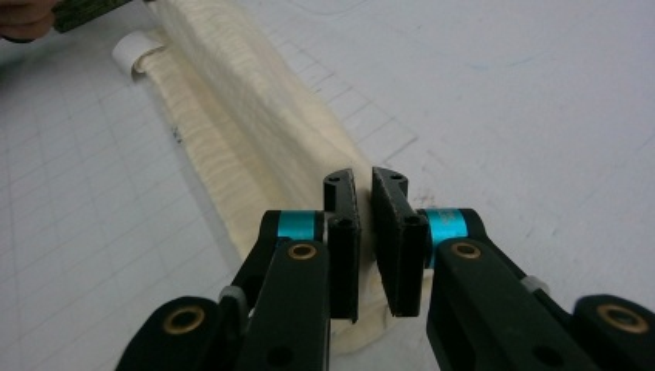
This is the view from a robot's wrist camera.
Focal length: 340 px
Let me check the distance from the point at column 268, row 183 to the tag at column 128, row 51. The vector from the point at column 268, row 183 to the tag at column 128, row 51 has a length of 7.3 in.
Is the tag at column 128, row 51 less than 5 in away from where the picture was taken? No
camera to the point at column 268, row 183 distance pls The range from the camera to the point at column 268, row 183 is 7.1 in.
If I'm looking through this camera, how far away is the point at column 88, row 99? The distance between the lens and the point at column 88, row 99 is 10.3 in.
I need to know which is nearer the camera, the point at column 232, row 221 or the point at column 283, row 36. In the comparison between the point at column 232, row 221 and the point at column 283, row 36, the closer to the camera is the point at column 232, row 221.
Quick one: depth of the point at column 459, row 56? Relative to the camera, the point at column 459, row 56 sits at a depth of 8.2 in.
